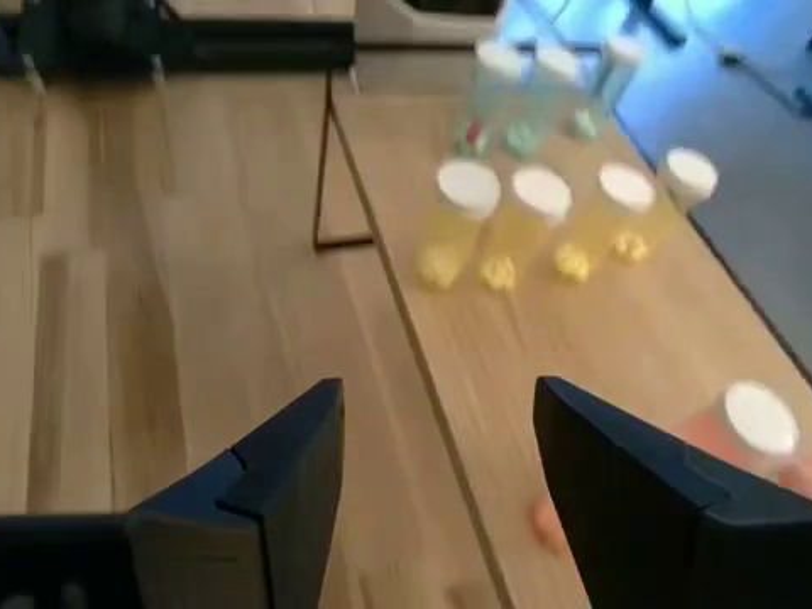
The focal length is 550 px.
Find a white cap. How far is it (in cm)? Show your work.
Location: (471, 188)
Edge pixels: (438, 171), (499, 201)
Apparent size = sqrt((499 - 438)**2 + (201 - 171)**2) = 68 px
True size ~ 2.8 cm
Distance = focal length * true size / apparent size = 550 * 2.8 / 68 = 22.6 cm
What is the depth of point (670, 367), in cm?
27.0
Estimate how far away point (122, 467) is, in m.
0.331
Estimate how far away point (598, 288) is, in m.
0.291
